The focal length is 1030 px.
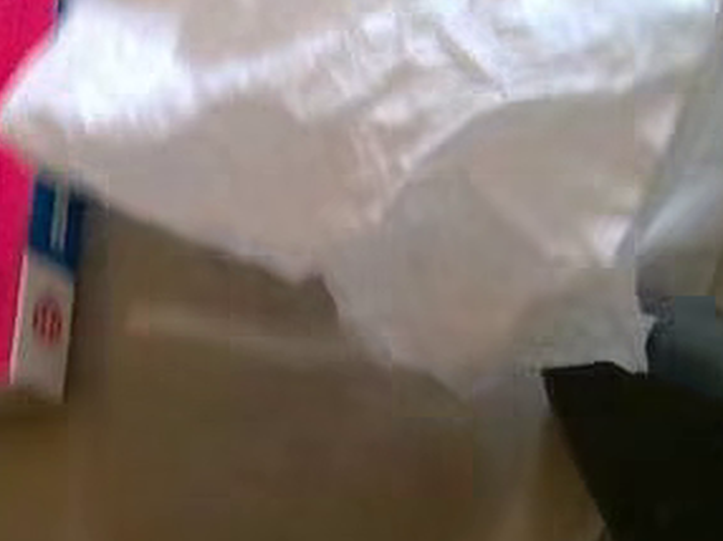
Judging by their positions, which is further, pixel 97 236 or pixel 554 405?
pixel 97 236

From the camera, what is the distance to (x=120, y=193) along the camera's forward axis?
9.3cm

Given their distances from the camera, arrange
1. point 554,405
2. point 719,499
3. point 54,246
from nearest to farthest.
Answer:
point 719,499, point 554,405, point 54,246

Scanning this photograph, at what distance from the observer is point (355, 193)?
3.18 inches

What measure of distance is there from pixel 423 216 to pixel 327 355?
0.140ft

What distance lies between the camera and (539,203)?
0.076 meters

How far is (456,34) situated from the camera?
3.12 inches

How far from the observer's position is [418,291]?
0.081m

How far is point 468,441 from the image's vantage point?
0.111 metres

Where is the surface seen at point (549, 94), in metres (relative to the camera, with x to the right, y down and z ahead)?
(0.013, -0.013, 0.076)

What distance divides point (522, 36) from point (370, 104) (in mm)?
12

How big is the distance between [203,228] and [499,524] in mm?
46

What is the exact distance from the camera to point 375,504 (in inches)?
4.51

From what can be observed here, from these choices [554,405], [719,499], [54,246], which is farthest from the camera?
[54,246]

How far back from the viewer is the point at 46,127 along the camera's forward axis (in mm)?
95

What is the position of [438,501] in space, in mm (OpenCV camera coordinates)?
(8, 25, 112)

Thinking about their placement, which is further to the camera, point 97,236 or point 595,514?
point 97,236

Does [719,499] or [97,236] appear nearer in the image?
[719,499]

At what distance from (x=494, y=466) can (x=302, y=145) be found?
4.5 centimetres

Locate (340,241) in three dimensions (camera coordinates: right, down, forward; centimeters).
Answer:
(-0.2, -0.2, 8.2)

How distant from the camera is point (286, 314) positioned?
4.79 inches
